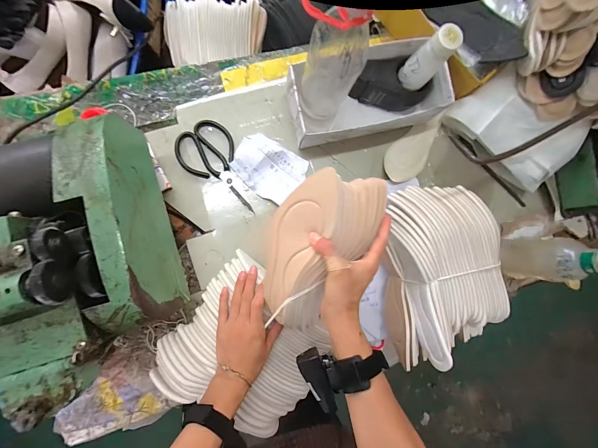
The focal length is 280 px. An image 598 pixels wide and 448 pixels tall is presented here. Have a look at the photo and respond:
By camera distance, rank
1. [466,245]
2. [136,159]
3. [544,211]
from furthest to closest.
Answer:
[544,211] → [466,245] → [136,159]

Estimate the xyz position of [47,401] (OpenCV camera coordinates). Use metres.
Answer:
(-0.248, 0.175, 0.279)

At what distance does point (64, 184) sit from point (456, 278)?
527 mm

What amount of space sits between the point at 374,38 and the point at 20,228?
2.164 ft

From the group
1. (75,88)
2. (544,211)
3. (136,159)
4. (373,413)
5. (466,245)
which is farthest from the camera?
(544,211)

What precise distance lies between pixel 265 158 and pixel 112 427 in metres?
0.544

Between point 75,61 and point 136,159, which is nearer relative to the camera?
point 136,159

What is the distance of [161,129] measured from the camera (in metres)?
0.534

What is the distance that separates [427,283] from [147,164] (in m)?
0.460

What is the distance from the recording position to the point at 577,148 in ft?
1.764

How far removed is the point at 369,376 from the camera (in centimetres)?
31.6

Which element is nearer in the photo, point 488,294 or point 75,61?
point 488,294

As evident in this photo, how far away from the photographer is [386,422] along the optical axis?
29.4 centimetres

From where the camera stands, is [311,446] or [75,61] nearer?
[311,446]

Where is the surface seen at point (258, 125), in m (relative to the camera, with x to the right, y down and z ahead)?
(-0.078, -0.190, 0.549)

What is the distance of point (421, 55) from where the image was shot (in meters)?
0.467

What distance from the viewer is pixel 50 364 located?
284 millimetres

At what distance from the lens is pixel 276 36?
67.6 centimetres

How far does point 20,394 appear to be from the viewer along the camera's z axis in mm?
277

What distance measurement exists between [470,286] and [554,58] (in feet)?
1.356

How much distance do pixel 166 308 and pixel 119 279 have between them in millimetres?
74

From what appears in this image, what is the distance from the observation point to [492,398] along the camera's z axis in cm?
129.2

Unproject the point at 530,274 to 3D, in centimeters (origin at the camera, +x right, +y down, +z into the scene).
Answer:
(41.1, 9.1, 50.4)
